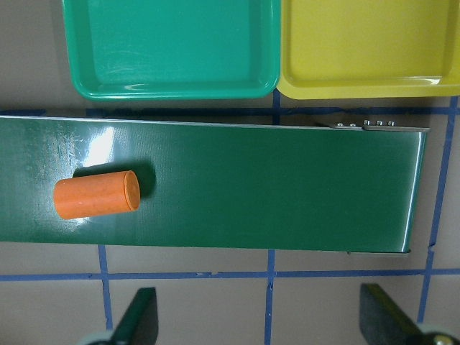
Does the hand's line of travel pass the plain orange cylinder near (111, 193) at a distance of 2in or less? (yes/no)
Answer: No.
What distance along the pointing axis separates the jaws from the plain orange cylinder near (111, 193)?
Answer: About 20.0cm.
